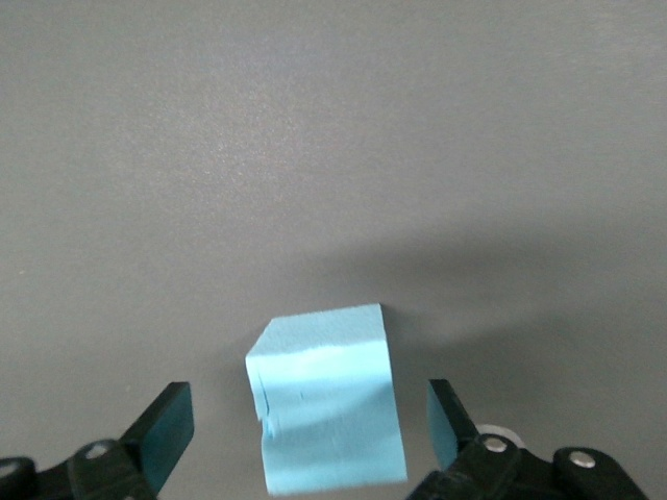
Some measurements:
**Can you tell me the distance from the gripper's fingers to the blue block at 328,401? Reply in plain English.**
Straight-line range from the fingertips to the blue block at 328,401: 1.3 cm.

